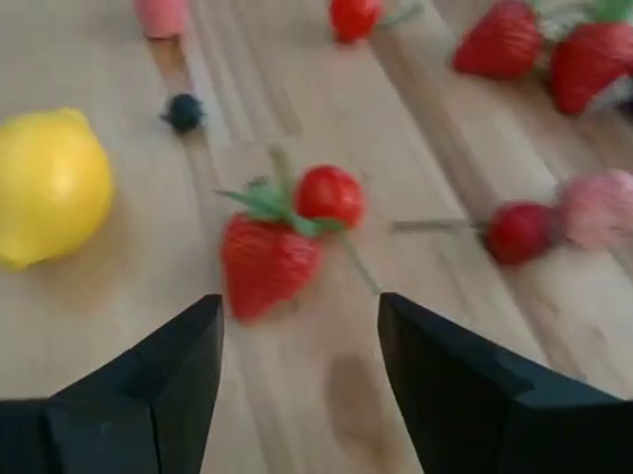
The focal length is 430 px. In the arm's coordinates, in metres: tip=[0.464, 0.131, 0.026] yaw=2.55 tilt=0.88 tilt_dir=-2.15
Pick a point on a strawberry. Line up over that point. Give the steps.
Strawberry: at (265, 265)
Where the gripper would land: (302, 347)
Gap right in the image ≈ -0.011 m
Gap up in the image ≈ 0.019 m
Image right, in the arm's axes = (cos(yaw), sin(yaw)) = (cos(2.55), sin(2.55)) = (-0.830, 0.558)
Image up, in the arm's axes = (-sin(yaw), cos(yaw)) = (-0.558, -0.830)
Move = gap right * image right + gap up * image up = -0.011 * (-0.830, 0.558) + 0.019 * (-0.558, -0.830) = (-0.001, -0.022) m
Target = tip + move = (0.464, 0.131) + (-0.001, -0.022) = (0.463, 0.109) m
Distance to move = sqrt((-0.001)^2 + (-0.022)^2) = 0.022 m
Lined up before moving (within 0.02 m)? 0.022 >= 0.02, so no
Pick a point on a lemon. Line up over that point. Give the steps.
Lemon: at (36, 186)
Where the gripper would land: (302, 347)
Gap right in the image ≈ -0.078 m
Gap up in the image ≈ 0.037 m
Image right, in the arm's axes = (cos(yaw), sin(yaw)) = (cos(2.55), sin(2.55)) = (-0.830, 0.558)
Image up, in the arm's axes = (-sin(yaw), cos(yaw)) = (-0.558, -0.830)
Move = gap right * image right + gap up * image up = -0.078 * (-0.830, 0.558) + 0.037 * (-0.558, -0.830) = (0.044, -0.074) m
Target = tip + move = (0.464, 0.131) + (0.044, -0.074) = (0.508, 0.057) m
Distance to move = sqrt(0.044^2 + (-0.074)^2) = 0.086 m
Lined up before moving (within 0.02 m)? 0.086 >= 0.02, so no
